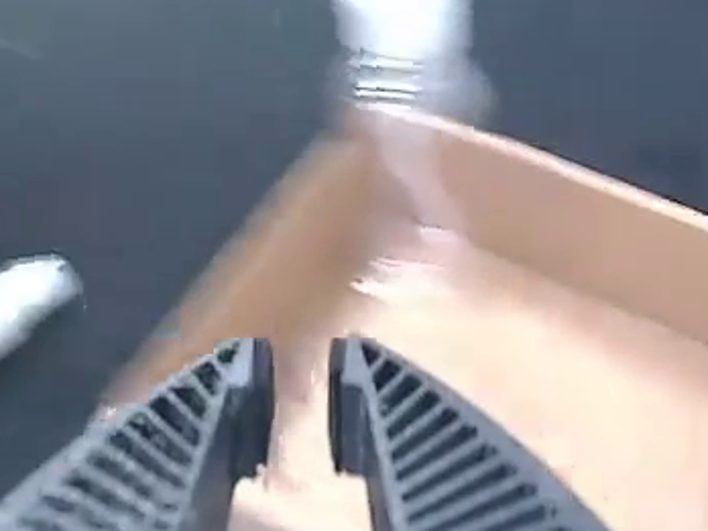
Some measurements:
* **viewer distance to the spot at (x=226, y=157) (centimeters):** 35.8
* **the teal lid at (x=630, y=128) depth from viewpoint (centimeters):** teal lid not found
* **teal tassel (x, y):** no teal tassel in this image
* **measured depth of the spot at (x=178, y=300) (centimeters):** 32.1
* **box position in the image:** (x=652, y=249)
